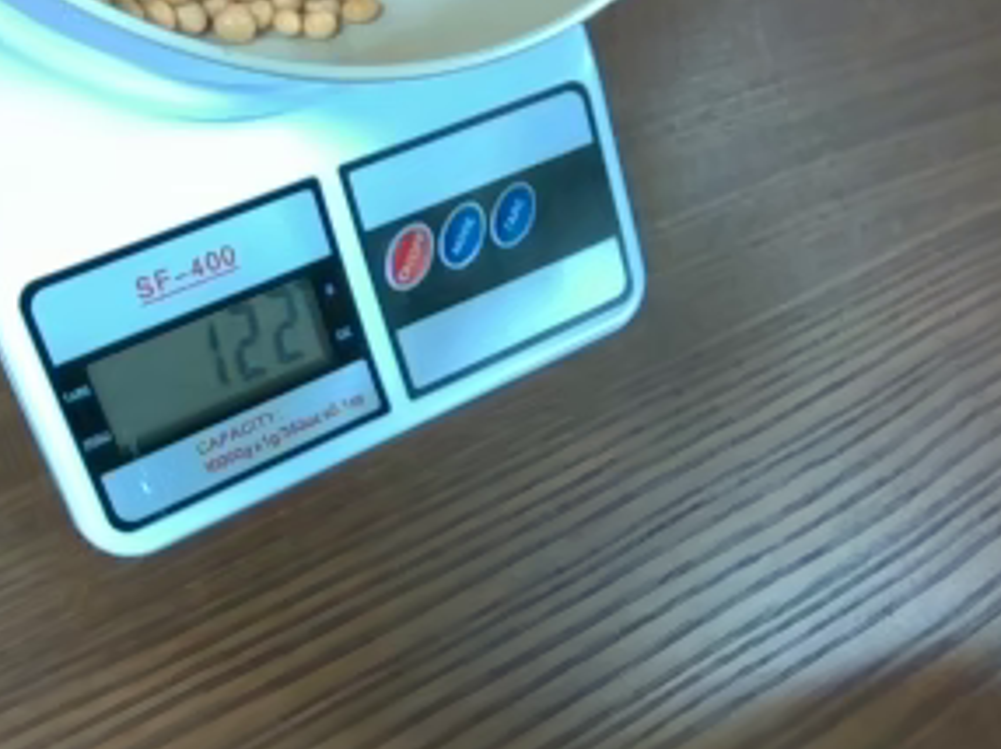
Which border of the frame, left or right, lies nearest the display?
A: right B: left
B: left

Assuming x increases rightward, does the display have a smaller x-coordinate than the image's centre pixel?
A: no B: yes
B: yes

